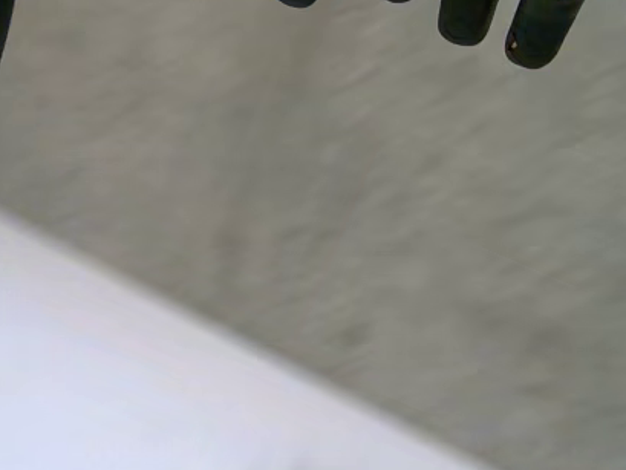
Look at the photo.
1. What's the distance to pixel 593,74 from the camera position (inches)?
About 24.8 inches.
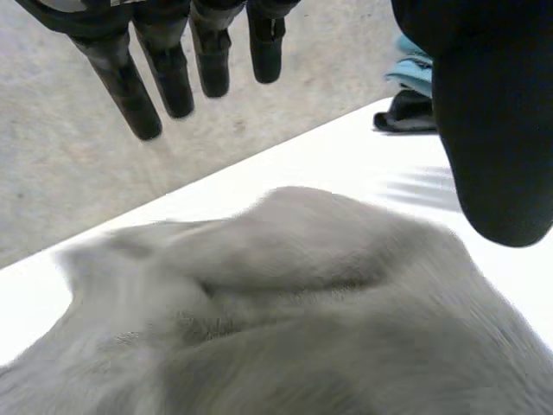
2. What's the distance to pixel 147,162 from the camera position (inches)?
About 25.9 inches.
